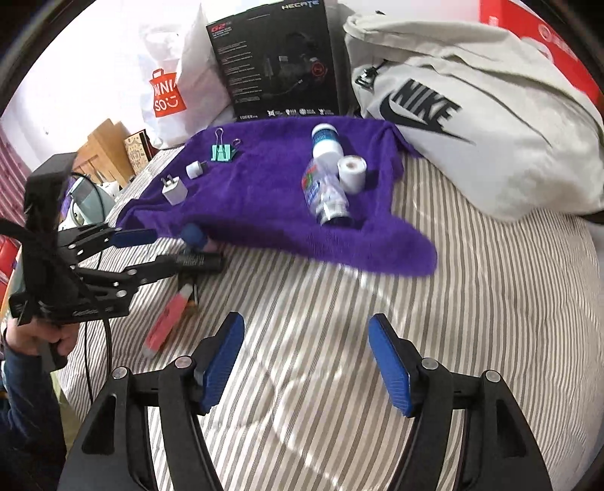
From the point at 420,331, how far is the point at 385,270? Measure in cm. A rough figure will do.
6 cm

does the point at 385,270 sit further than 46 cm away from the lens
no

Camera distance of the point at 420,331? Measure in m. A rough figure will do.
0.16 m

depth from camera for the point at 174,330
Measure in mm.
193 mm

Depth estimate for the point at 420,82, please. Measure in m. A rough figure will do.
0.19 m

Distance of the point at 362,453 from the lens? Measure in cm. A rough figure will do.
12 cm

